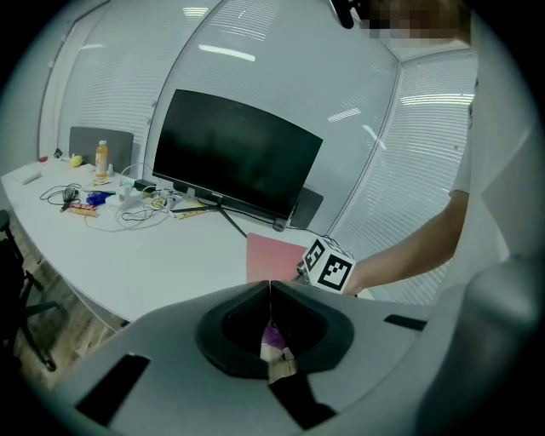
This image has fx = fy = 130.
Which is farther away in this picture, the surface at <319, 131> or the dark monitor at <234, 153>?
the surface at <319, 131>
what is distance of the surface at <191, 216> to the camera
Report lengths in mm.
470 millimetres
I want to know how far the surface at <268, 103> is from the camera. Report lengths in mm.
493 millimetres
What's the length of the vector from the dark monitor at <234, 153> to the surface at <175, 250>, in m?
0.370 metres
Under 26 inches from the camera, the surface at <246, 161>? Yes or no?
yes
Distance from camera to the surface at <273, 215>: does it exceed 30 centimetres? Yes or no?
yes
